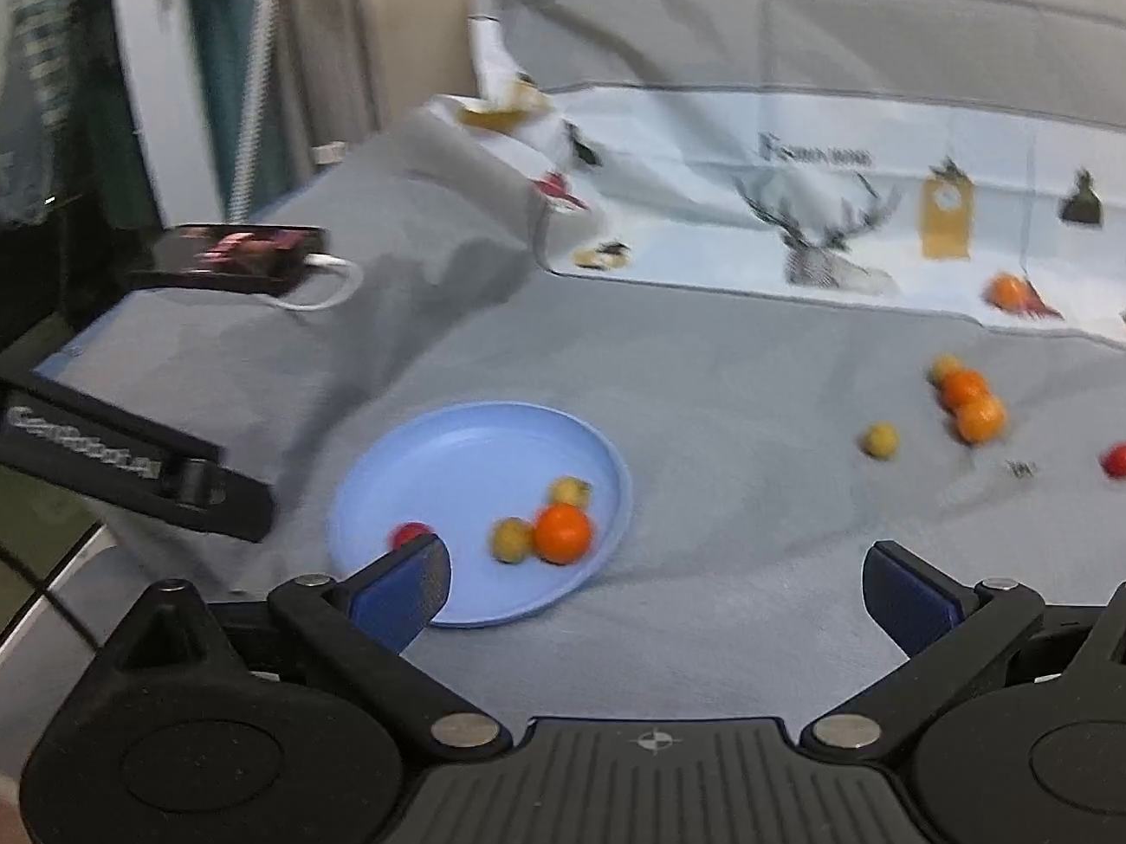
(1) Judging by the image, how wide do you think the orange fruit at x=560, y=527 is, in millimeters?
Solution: 36 mm
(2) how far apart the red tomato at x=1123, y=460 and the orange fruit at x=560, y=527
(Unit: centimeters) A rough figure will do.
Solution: 42 cm
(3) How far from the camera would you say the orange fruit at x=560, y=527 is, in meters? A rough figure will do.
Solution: 0.37 m
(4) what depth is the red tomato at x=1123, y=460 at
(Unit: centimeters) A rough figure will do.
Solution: 41 cm
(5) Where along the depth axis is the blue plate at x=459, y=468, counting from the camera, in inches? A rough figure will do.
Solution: 17 in
